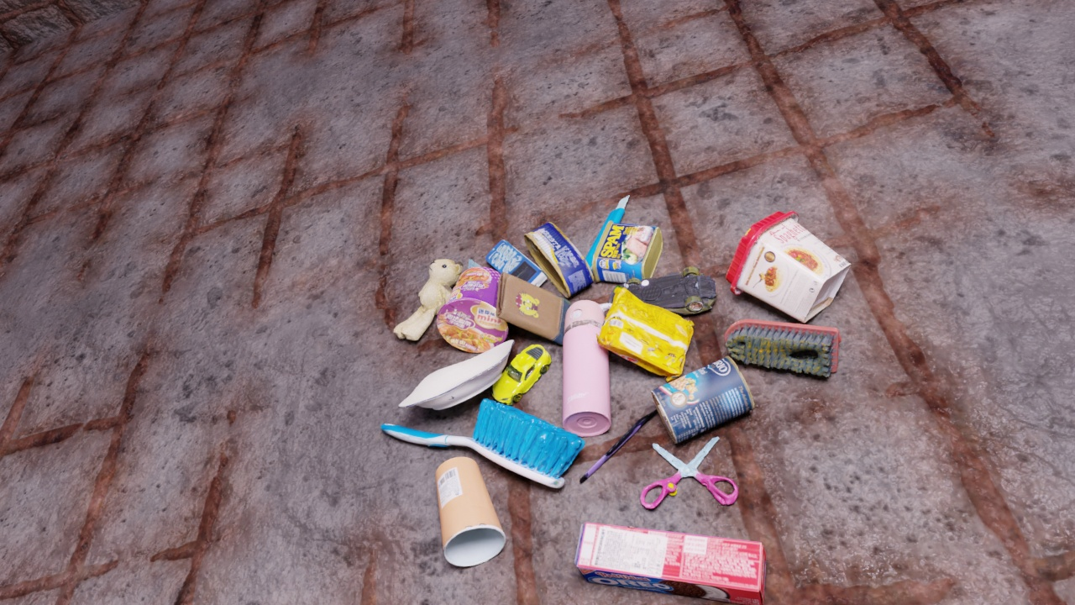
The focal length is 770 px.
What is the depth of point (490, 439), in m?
1.03
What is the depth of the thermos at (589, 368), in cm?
107.7
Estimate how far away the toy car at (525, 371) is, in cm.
112.6
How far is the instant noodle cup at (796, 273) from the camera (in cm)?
105.1
